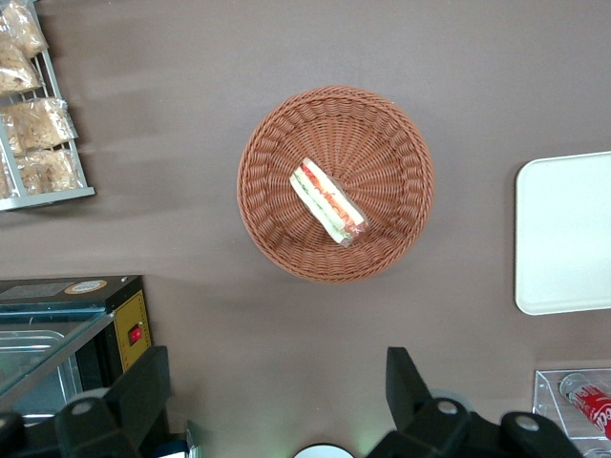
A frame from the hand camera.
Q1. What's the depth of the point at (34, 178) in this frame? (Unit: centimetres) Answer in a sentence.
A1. From the viewpoint of this photo, the point at (34, 178) is 55.8 centimetres away.

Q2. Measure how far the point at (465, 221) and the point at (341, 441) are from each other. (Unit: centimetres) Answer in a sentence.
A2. A straight line from the point at (465, 221) to the point at (341, 441) would be 47.8 centimetres long.

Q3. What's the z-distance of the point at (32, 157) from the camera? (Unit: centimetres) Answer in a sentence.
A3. In this image, the depth of the point at (32, 157) is roughly 56.0 centimetres.

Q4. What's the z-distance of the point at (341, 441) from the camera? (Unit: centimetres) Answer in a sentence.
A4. The point at (341, 441) lies at roughly 71.5 centimetres from the camera.

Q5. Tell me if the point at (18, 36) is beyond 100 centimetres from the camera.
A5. no

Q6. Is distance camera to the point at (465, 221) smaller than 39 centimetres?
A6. no

